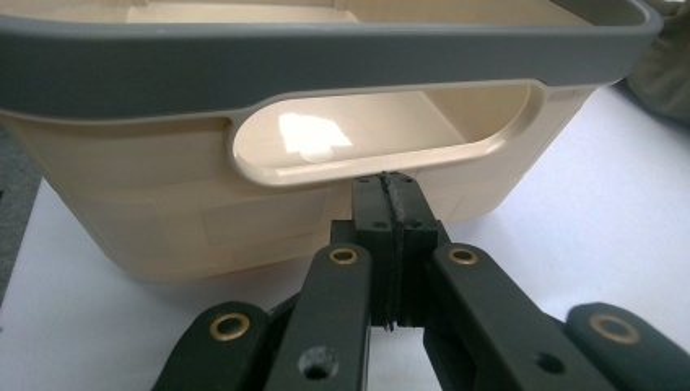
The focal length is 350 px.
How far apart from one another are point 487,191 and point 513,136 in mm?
38

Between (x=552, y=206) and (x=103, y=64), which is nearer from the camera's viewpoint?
(x=103, y=64)

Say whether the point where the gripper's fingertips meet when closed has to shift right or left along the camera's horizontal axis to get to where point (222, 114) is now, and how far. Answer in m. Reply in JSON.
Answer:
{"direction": "left", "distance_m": 0.034}

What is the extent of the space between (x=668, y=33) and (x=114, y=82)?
38.7 centimetres

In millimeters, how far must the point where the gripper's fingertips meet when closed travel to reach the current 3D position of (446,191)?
41

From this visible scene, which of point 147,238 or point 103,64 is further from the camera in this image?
point 147,238

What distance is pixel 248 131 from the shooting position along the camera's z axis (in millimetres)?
195

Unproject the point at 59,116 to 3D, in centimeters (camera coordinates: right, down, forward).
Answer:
(-5.0, -1.4, 6.2)

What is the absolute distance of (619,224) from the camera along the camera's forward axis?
0.624 ft

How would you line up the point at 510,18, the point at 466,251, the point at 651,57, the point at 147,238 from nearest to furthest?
the point at 466,251 < the point at 147,238 < the point at 510,18 < the point at 651,57

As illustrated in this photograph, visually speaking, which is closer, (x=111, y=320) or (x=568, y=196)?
(x=111, y=320)

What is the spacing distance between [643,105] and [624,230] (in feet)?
0.552

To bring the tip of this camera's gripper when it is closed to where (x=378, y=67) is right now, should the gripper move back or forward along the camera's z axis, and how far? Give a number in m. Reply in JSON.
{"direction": "back", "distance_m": 0.037}

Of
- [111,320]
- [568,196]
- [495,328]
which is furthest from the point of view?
[568,196]

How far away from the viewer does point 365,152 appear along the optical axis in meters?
0.193

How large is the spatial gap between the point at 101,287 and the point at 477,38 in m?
0.153

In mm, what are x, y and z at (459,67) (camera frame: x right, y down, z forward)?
(27, -30, 82)

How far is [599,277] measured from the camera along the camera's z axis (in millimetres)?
163

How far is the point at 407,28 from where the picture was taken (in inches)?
2.82

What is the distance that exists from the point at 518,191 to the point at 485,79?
125mm

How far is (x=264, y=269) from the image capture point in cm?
14.4

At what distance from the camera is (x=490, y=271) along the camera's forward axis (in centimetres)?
6.8

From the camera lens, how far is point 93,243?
146 millimetres

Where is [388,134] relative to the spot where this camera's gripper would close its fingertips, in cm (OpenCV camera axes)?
(1.5, -3.7, 9.2)

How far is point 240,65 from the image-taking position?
6.4 centimetres

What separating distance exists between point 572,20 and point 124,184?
0.154 m

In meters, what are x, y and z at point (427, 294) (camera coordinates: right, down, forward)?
(0.019, 0.023, 0.082)
